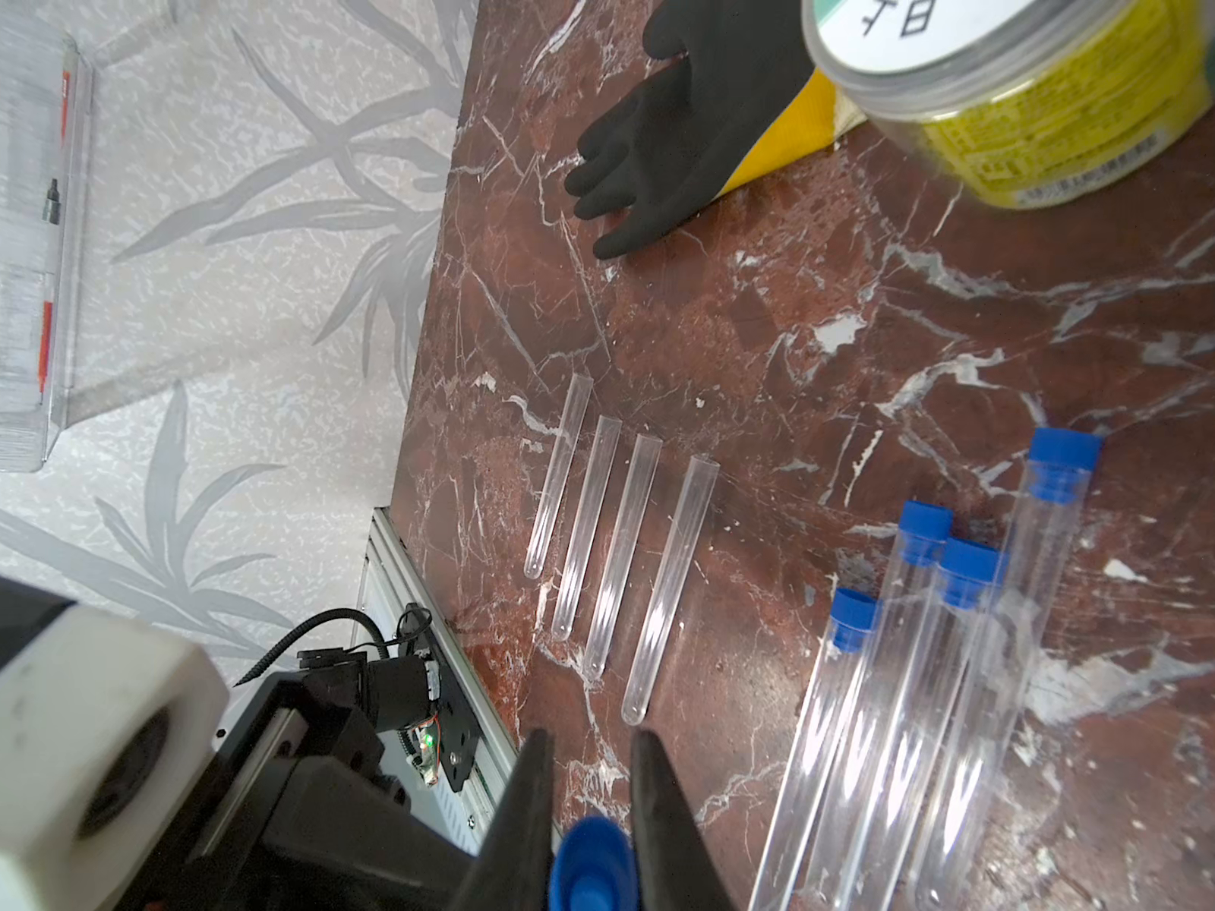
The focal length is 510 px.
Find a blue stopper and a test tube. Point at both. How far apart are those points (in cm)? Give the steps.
Blue stopper: at (972, 561), depth ≈ 16.8 cm
Test tube: at (699, 485), depth ≈ 26.8 cm
Offset across the image ≈ 7.0 cm
Depth offset = 26.8 - 16.8 = 10.0 cm
Distance = √(offset across the image² + depth offset²) = √(7.0² + 10.0²) = 12.2 cm
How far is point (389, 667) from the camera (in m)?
0.501
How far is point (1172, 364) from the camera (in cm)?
14.4
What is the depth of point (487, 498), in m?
0.475
